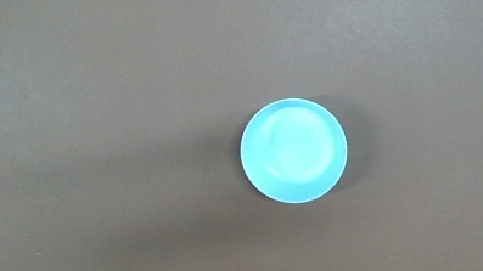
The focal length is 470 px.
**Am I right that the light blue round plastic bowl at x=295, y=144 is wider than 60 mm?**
yes

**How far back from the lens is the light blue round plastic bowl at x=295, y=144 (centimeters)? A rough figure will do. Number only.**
58

